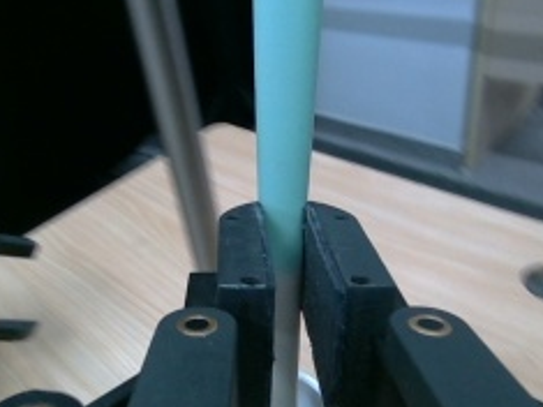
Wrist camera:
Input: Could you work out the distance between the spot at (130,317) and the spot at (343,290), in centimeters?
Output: About 47.8 centimeters apart.
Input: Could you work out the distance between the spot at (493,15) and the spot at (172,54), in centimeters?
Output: About 142.4 centimeters apart.
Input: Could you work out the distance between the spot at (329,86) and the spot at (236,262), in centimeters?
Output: About 178.4 centimeters apart.
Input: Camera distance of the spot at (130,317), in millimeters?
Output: 515 millimeters, roughly.
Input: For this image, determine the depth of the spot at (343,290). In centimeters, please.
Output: Roughly 7.7 centimeters from the viewpoint.
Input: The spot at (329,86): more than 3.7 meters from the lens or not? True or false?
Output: False.
